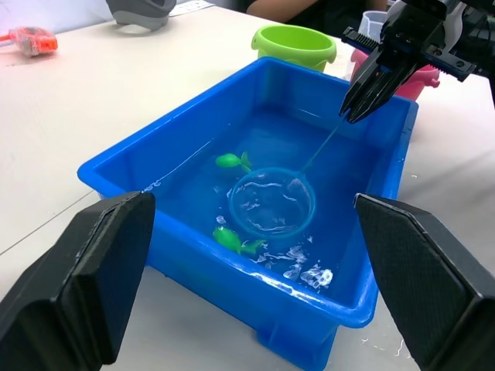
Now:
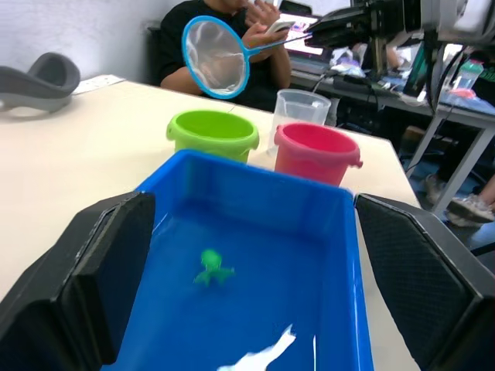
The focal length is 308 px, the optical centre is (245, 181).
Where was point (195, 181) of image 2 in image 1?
[272, 87]
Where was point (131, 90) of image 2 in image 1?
[220, 14]
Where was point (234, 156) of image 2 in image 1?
[311, 66]
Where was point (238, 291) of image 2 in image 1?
[299, 174]
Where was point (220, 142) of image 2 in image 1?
[298, 52]
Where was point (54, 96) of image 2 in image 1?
[155, 15]
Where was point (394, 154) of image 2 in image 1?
[490, 90]
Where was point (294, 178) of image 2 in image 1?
hidden
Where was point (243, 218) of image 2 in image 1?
[311, 124]
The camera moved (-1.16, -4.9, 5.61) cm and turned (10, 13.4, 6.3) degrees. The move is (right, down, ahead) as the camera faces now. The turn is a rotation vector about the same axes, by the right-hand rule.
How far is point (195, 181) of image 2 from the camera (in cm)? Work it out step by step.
Same point in image 1: (272, 87)
Lens distortion: small
Corrected for the turn = (272, 87) rotated by (-10, -13.4, -6.3) degrees = (193, 144)
Shift in y = 144 - 181 = -37 px
Pixels from centre = 144 - 181 = -37 px
Depth = (focal length * move down - pixels from centre * move ahead) / shift = (308 * (-4.9) - (-37) * 5.61) / (-37) = (-1509.2 - (-207.57)) / (-37) = -1301.63 / (-37) = 35.2 cm
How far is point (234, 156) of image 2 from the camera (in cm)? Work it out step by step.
Same point in image 1: (311, 66)
Lens distortion: small
Corrected for the turn = (311, 66) rotated by (-10, -13.4, -6.3) degrees = (227, 123)
Shift in y = 123 - 156 = -33 px
Pixels from centre = 123 - 181 = -58 px
Depth = (focal length * move down - pixels from centre * move ahead) / shift = (308 * (-4.9) - (-58) * 5.61) / (-33) = (-1509.2 - (-325.38)) / (-33) = -1183.82 / (-33) = 35.9 cm
